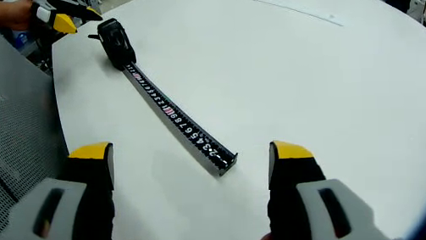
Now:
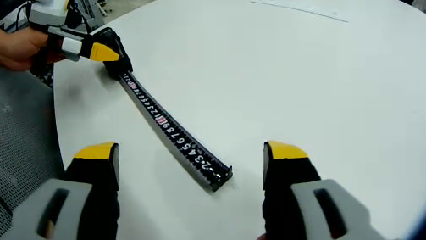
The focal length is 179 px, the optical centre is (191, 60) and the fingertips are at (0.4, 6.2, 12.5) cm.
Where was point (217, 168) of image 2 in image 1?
[223, 155]
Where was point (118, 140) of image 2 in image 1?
[116, 136]
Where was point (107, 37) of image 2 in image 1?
[112, 29]
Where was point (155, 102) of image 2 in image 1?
[161, 93]
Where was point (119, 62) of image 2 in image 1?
[123, 53]
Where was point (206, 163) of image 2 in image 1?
[213, 150]
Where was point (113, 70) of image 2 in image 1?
[117, 61]
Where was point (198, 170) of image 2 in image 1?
[206, 157]
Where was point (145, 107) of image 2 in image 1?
[152, 98]
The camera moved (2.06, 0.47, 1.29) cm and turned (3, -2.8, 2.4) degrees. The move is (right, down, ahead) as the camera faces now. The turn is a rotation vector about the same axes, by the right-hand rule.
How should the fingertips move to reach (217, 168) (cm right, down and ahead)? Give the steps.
Same point in image 1: (223, 155)
Lens distortion: large, but it mostly cancels out here
Corrected for the turn = (223, 155) rotated by (-3, 2.8, -2.4) degrees = (238, 167)
Disparity in x = 238 - 217 = 21 px
Pixels from centre = 238 - 191 = 47 px
Depth = (focal length × move right - pixels from centre × move ahead) / disparity = (179 × 2.06 - 47 × 1.29) / 21 = (368.74 - 60.63) / 21 = 308.11 / 21 = 14.7 cm
Right of the camera ≈ 2.4 cm
Down from the camera ≈ 10.3 cm
From the fingertips = (right, down, depth) - fingertips = (2.4, 10.3, 14.7) - (0.4, 6.2, 12.5) = (2.0, 4.1, 2.2) cm
If I closed now, would that point be between the fingertips? no
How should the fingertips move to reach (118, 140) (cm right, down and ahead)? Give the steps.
Same point in image 1: (116, 136)
Lens distortion: too large to triangulate
Depth ≈ 19.8 cm
Right of the camera ≈ -9.3 cm
Down from the camera ≈ 10.1 cm
From the fingertips = (right, down, depth) - fingertips = (-9.3, 10.1, 19.8) - (0.4, 6.2, 12.5) = (-9.7, 3.9, 7.3) cm
If I closed now, would that point be between the fingertips? no
